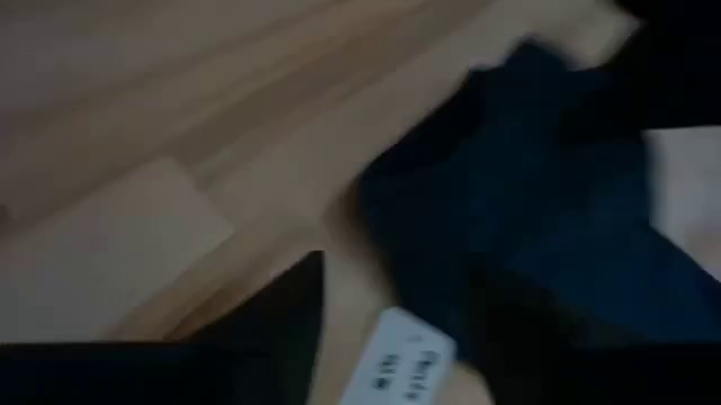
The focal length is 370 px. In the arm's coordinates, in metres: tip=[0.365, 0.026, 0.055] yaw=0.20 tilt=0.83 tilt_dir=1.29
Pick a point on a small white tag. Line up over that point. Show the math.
Small white tag: pixel (408, 362)
Going straight down, the gripper lands at: (330, 292)
Gap right in the picture: about 0.037 m
Gap up in the picture: about -0.029 m
Picture right, in the arm's axes = (cos(yaw), sin(yaw)) = (cos(0.20), sin(0.20)) = (0.980, 0.199)
Picture up, in the arm's axes = (-sin(yaw), cos(yaw)) = (-0.199, 0.980)
Move = gap right * picture right + gap up * picture up = 0.037 * (0.980, 0.199) + (-0.029) * (-0.199, 0.980) = (0.042, -0.021) m
New position = tip + move = (0.365, 0.026) + (0.042, -0.021) = (0.407, 0.005) m
Length of the move = sqrt(0.042^2 + (-0.021)^2) = 0.047 m
Lined up to begin with (within 0.02 m)? 0.047 >= 0.02, so no
